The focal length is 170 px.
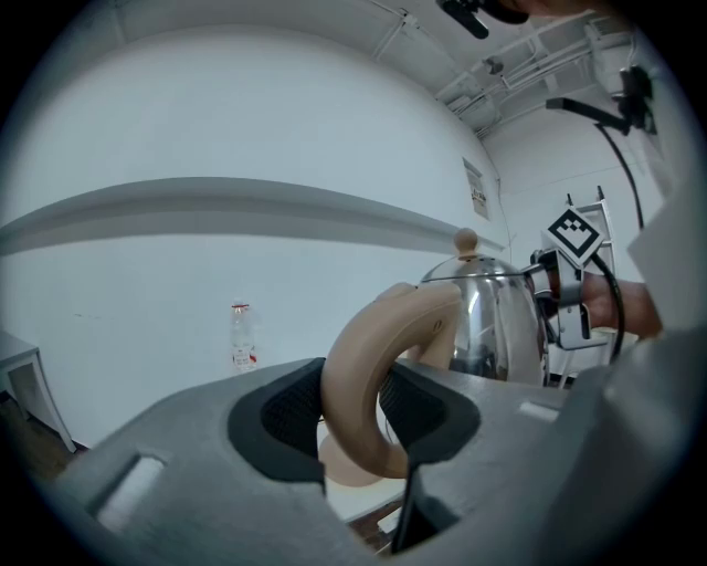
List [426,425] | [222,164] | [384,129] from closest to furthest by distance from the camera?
[426,425] → [222,164] → [384,129]

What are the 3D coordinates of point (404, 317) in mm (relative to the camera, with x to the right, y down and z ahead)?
(30, 22, 95)

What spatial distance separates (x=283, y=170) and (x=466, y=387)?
2.278 ft

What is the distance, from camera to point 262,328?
612 millimetres

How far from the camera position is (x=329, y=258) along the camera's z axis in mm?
753

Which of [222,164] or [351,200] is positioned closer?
[222,164]

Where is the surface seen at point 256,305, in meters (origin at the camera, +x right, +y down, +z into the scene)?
(-0.385, 0.098, 0.608)

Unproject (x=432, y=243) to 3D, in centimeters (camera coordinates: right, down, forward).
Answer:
(55.2, -26.2, 109.0)

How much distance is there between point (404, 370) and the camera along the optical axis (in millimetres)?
89

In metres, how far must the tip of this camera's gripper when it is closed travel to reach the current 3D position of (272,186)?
0.643

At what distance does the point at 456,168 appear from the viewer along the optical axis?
1068mm

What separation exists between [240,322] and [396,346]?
0.681 m

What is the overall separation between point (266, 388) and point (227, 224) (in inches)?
28.81

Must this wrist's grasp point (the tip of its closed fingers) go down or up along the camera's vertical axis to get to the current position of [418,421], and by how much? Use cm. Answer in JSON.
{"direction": "down", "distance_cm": 2.2}

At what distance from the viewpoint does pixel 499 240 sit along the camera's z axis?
4.600 feet

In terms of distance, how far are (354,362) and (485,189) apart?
7.000 feet

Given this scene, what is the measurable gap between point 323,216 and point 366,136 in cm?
46.9

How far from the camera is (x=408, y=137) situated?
824 millimetres

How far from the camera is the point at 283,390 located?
0.219ft

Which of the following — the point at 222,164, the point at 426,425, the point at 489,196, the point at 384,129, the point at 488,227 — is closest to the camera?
the point at 426,425

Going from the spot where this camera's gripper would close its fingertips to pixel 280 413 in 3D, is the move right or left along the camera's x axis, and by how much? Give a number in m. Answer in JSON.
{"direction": "left", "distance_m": 0.043}

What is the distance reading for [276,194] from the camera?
0.576 meters

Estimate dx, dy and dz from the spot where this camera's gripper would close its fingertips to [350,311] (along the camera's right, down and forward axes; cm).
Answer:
(-2.1, 9.2, 68.3)

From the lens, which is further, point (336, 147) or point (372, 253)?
point (372, 253)

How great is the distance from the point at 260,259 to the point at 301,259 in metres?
0.169

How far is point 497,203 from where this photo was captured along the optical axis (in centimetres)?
150.5

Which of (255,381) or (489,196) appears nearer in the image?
(255,381)
